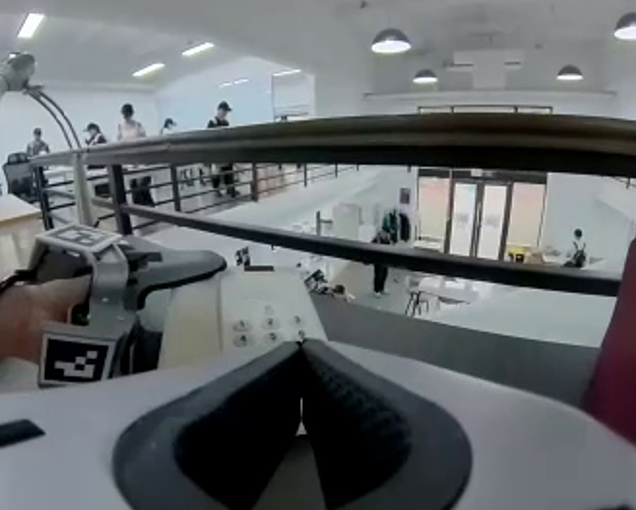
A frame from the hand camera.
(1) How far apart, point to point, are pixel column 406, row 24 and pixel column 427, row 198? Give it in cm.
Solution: Close to 476.3 cm.
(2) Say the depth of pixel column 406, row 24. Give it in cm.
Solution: 460.4 cm, roughly.
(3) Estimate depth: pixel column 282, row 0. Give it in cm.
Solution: Around 342.3 cm.
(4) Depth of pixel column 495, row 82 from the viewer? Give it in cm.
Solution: Roughly 488.9 cm.
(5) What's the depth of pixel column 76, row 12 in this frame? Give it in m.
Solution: Estimated at 1.632 m.
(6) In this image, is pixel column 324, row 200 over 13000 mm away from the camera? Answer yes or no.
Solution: No
